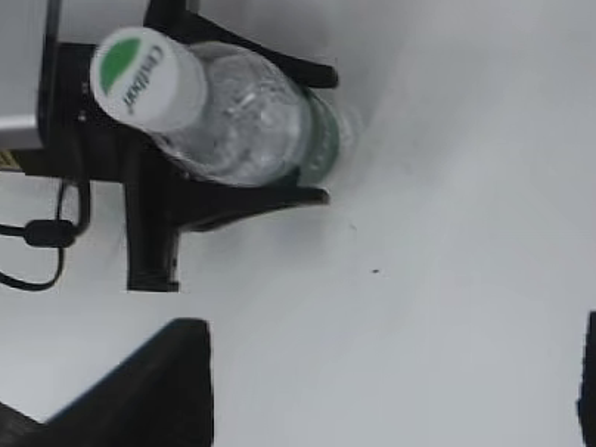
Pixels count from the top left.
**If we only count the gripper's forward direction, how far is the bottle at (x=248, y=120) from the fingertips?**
19.1 centimeters

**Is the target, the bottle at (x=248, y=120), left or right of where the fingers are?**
left

